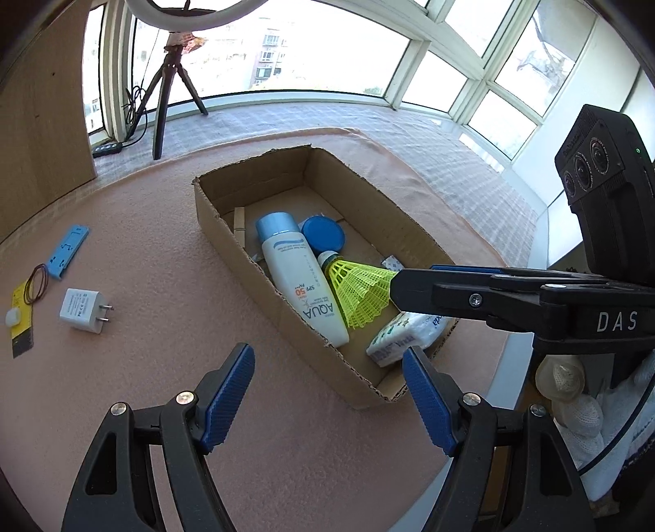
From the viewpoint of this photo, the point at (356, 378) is 0.155 metres away.
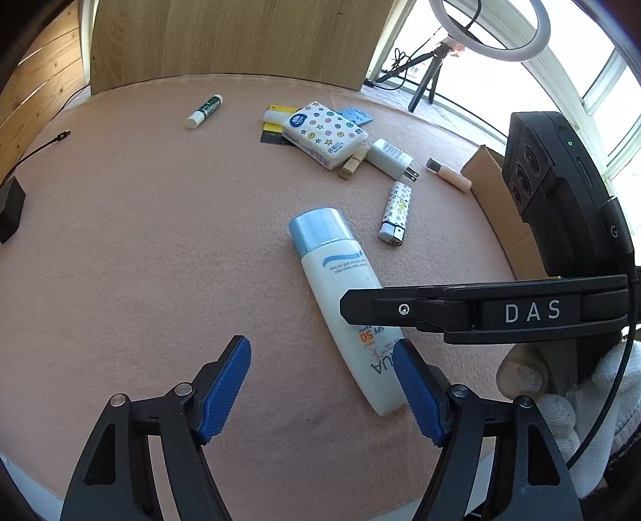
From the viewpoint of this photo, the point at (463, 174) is 0.321 metres away.
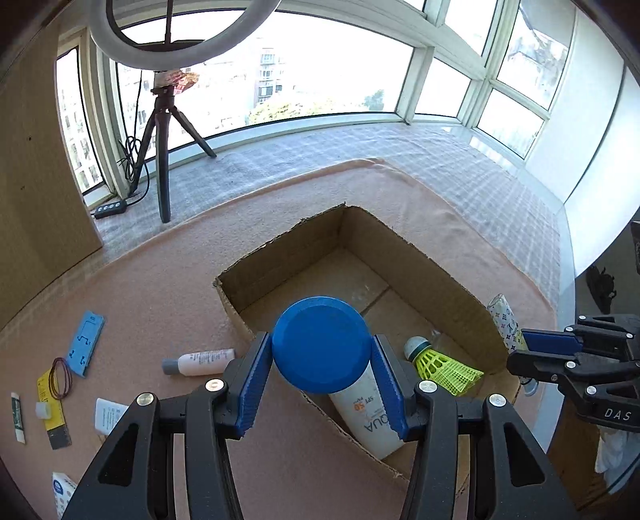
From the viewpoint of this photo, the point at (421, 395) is 0.071 metres away.
